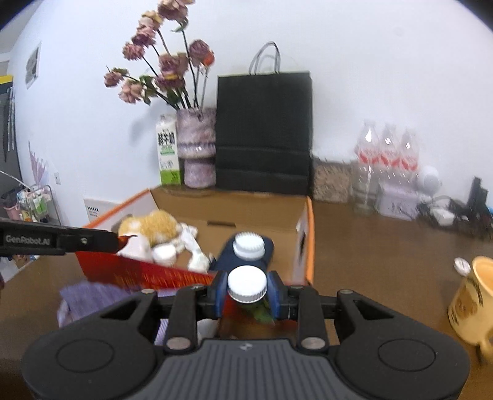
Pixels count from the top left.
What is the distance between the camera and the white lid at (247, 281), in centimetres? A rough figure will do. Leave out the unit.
13

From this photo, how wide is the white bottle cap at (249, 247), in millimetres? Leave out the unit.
42

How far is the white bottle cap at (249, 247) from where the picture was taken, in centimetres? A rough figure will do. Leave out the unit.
29

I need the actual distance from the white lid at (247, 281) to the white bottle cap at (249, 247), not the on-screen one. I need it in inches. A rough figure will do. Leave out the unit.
6

